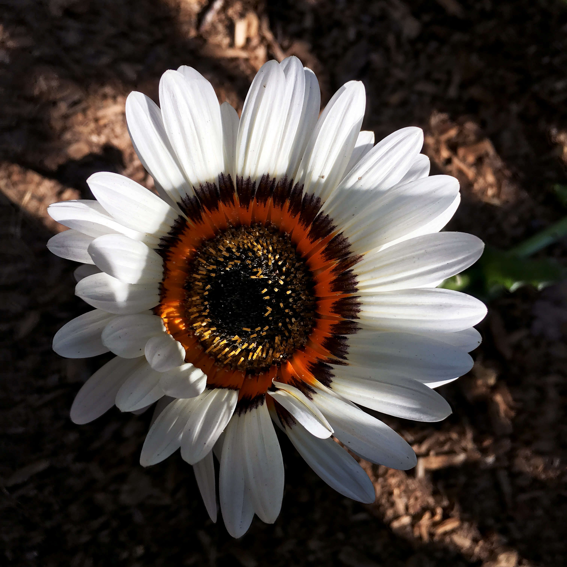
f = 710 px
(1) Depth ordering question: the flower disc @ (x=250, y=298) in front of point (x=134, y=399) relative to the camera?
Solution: No.
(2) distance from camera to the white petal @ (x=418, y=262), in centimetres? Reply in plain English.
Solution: The estimated depth of the white petal @ (x=418, y=262) from the camera is 10.3 cm.
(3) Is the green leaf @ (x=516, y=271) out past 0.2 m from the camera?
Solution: No.
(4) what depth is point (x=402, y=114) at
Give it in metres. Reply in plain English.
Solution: From the lens, point (x=402, y=114) is about 0.148 m away.
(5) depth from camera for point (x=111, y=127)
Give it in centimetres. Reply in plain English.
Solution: In this image, the depth of point (x=111, y=127) is roughly 13.0 cm.
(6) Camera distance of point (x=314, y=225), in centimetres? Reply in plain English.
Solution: Measured from the camera, point (x=314, y=225) is 11.6 cm away.
